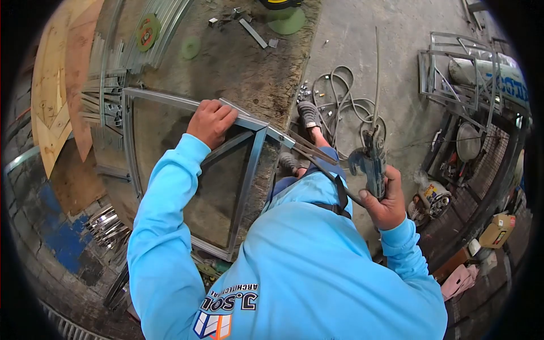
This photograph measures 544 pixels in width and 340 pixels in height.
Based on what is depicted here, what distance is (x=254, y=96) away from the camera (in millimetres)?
413

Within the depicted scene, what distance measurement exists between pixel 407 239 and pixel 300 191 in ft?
1.092

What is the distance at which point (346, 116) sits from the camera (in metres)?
1.063

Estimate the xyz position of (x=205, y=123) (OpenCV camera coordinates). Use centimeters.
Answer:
(-13.9, -9.5, 33.9)

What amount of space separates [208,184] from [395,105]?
3.865 ft

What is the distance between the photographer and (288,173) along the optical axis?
1.288 m

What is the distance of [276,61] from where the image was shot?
36.0 cm

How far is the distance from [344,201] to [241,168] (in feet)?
1.022

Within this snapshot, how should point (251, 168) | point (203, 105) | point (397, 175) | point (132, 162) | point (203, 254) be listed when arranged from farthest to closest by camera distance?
1. point (203, 254)
2. point (132, 162)
3. point (251, 168)
4. point (203, 105)
5. point (397, 175)

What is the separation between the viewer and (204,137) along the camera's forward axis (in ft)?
1.132

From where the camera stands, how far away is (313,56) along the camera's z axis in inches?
35.34

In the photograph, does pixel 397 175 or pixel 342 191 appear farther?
pixel 342 191

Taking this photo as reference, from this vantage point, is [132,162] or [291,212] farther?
[132,162]

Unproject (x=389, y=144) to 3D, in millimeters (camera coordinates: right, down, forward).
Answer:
(850, -176, 1043)

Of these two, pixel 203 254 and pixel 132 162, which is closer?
pixel 132 162

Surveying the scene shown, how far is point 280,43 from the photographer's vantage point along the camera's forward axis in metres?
0.337

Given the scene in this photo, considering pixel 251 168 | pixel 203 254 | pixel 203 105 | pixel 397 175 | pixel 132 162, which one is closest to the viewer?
pixel 397 175

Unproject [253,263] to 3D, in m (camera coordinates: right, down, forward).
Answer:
(-0.032, 0.162, 0.267)

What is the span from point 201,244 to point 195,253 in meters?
0.244

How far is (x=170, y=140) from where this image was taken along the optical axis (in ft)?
1.755

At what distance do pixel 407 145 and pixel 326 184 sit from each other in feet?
3.180

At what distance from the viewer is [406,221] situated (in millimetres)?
239

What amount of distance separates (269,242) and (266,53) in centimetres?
41.6
